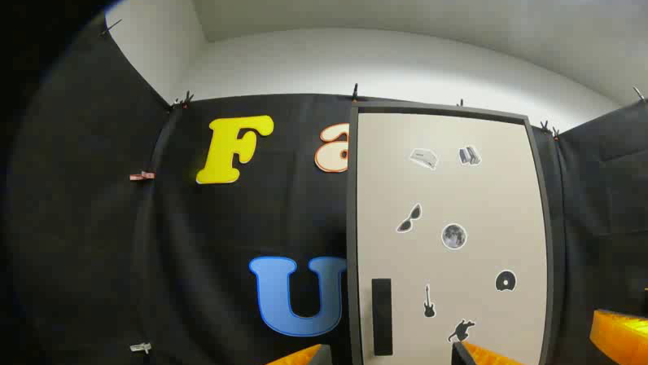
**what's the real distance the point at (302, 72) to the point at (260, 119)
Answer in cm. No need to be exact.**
~38 centimeters

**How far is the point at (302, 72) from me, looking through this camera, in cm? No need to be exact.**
~118 centimeters

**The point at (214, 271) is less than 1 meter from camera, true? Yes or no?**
Yes

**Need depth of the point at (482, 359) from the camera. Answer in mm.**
~84 millimeters

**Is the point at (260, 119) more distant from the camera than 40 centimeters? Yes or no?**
Yes

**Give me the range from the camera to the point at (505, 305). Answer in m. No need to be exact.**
~0.31 meters

